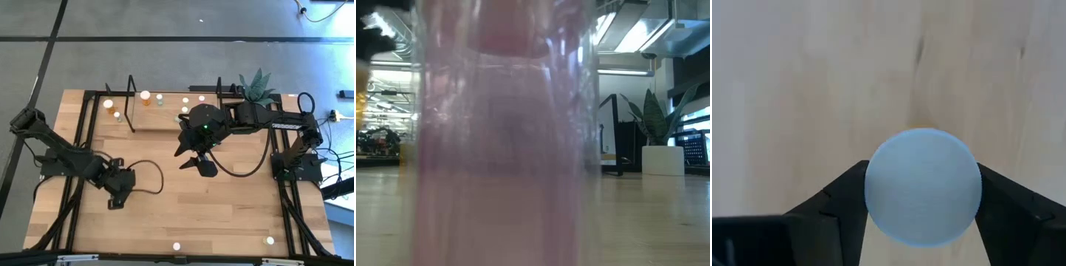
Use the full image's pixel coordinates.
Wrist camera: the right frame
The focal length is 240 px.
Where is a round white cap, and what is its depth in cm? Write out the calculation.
Position in the image: (923, 186)
Opposite edges: (923, 128), (923, 246)
Span in pixels = 246 - 128 = 118 px
Physical span ≈ 4.4 cm
Distance from the camera = focal length · physical span / span in pixels = 240 · 4.4 / 118 = 8.9 cm
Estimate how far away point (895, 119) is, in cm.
21.0
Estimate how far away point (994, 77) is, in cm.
20.8
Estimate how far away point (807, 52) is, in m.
0.20
